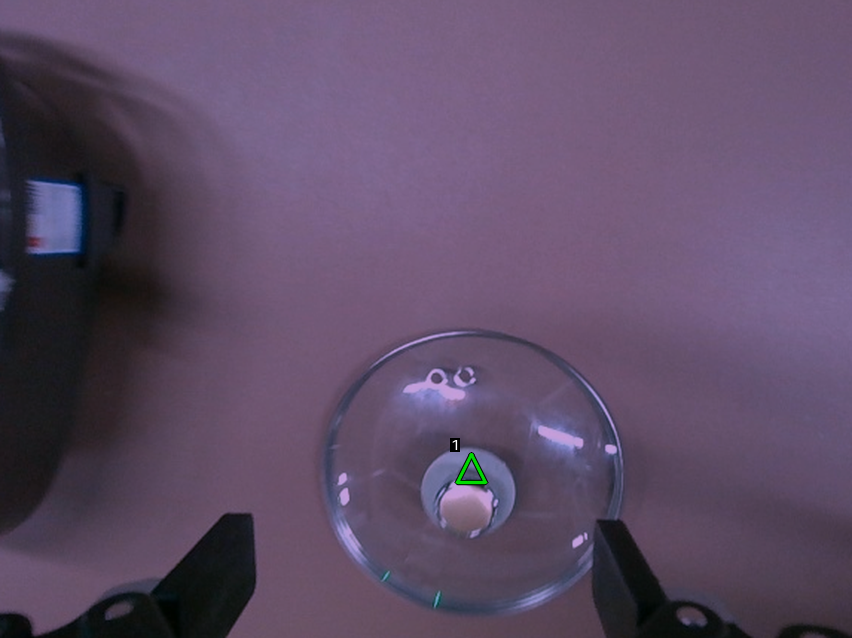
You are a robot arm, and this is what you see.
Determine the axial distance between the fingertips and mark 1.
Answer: 25.7 cm
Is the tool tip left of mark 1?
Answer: yes
